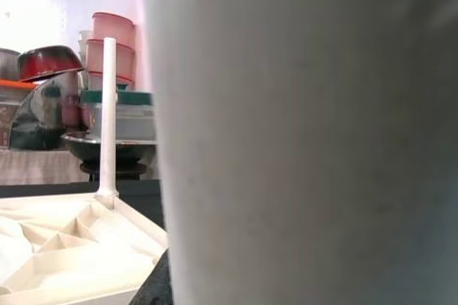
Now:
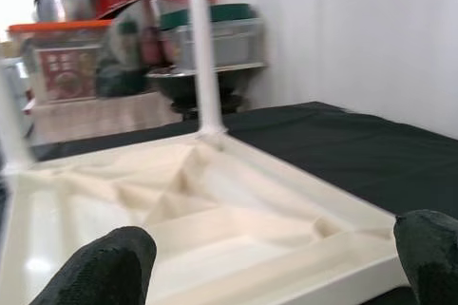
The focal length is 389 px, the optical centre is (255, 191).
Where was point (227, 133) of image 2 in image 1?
[118, 196]
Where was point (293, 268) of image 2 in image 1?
[131, 280]
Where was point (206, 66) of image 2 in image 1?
[108, 140]
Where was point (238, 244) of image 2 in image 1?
[103, 268]
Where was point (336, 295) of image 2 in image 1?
hidden
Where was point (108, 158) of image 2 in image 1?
[17, 204]
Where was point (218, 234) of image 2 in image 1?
[91, 261]
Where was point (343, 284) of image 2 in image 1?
hidden
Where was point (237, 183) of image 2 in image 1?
[115, 232]
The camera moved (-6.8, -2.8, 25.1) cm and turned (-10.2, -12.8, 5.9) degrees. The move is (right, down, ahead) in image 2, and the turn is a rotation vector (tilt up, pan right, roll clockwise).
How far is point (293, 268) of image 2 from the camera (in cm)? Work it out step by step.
Same point in image 1: (131, 280)
Lens distortion: small
Corrected for the turn = (131, 280) rotated by (10.2, 12.8, -5.9) degrees = (229, 214)
Parallax in x = 229 - 293 = -64 px
Pixels from centre = 229 - 255 = -26 px
Depth = (focal length * move right - pixels from centre * move ahead) / parallax = (389 * (-6.8) - (-26) * 25.1) / (-64) = (-2645.2 - (-652.6)) / (-64) = -1992.6 / (-64) = 31.1 cm
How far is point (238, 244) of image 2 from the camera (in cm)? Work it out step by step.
Same point in image 1: (103, 268)
Lens distortion: small
Corrected for the turn = (103, 268) rotated by (10.2, 12.8, -5.9) degrees = (203, 205)
Parallax in y = 205 - 244 = -39 px
Pixels from centre = 205 - 191 = 14 px
Depth = (focal length * move down - pixels from centre * move ahead) / parallax = (389 * (-2.8) - 14 * 25.1) / (-39) = (-1089.2 - 351.4) / (-39) = -1440.6 / (-39) = 36.9 cm
